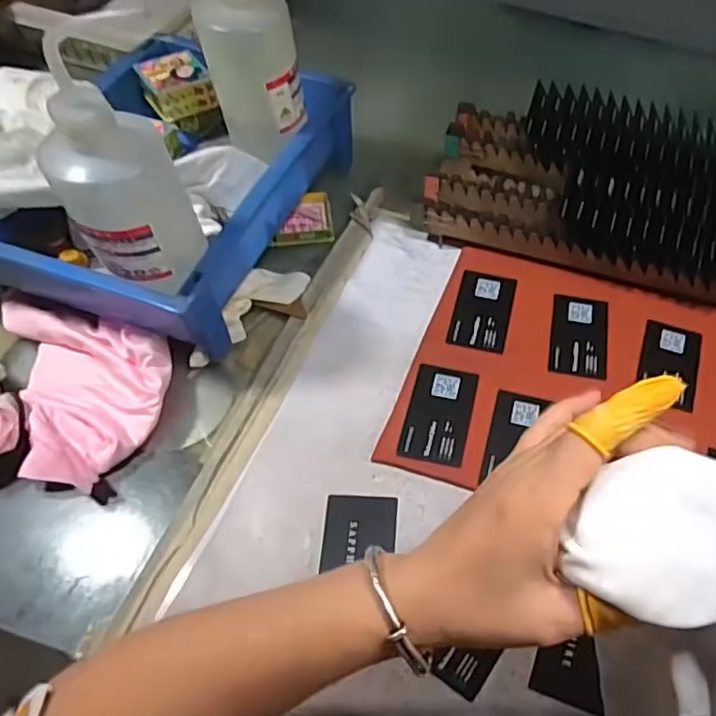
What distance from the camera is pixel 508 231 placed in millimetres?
535

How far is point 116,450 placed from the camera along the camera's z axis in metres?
0.467

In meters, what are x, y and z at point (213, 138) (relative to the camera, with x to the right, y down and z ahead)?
(-0.133, -0.213, 0.644)

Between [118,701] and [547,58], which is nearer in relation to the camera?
[118,701]

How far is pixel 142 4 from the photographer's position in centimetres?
78.3

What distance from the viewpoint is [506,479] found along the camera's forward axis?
0.222 metres

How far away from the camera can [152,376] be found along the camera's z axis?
1.624ft

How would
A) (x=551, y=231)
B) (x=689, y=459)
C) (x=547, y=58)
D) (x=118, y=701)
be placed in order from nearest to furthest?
(x=689, y=459) → (x=118, y=701) → (x=551, y=231) → (x=547, y=58)

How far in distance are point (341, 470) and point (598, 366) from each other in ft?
0.757

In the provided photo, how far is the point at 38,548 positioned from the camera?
0.442 m

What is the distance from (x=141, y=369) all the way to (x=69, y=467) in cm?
8.7

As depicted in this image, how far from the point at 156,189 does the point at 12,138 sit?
19.3 cm

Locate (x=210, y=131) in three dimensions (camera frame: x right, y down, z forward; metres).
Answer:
(-0.135, -0.218, 0.642)

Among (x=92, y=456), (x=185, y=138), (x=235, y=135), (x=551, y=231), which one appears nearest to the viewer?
(x=92, y=456)

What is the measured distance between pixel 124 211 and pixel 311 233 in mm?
204

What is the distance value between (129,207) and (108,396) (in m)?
0.152

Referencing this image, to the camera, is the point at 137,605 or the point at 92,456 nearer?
the point at 137,605

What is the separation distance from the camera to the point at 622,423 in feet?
0.683

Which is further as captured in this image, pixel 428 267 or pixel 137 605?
pixel 428 267

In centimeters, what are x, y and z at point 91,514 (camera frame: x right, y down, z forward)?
(-18.1, 11.3, 45.1)

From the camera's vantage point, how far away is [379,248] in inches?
23.09

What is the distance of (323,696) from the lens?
35.4cm

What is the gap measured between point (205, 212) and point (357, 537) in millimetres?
296
